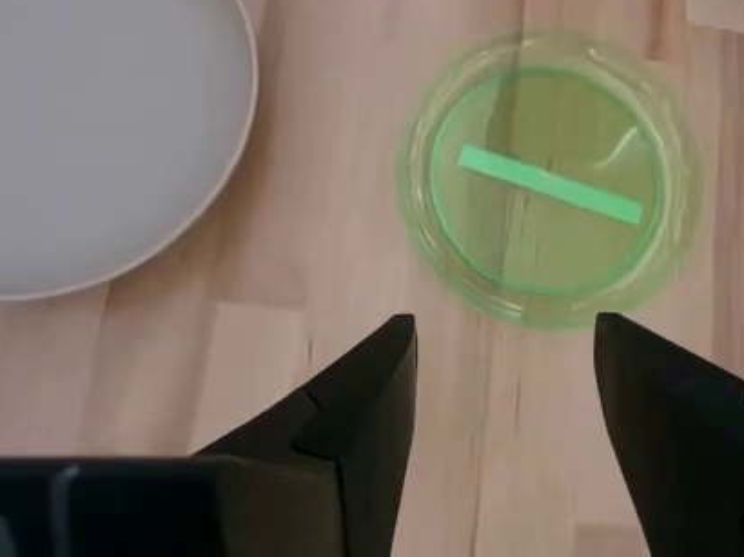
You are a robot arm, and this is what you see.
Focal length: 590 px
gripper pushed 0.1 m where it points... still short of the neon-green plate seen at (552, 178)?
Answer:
yep
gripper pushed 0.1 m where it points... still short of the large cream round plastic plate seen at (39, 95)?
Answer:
yep
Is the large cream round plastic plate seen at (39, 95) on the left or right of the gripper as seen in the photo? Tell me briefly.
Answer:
Left!
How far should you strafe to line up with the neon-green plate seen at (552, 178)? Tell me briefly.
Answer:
For the neon-green plate seen at (552, 178): 0.04 m right.
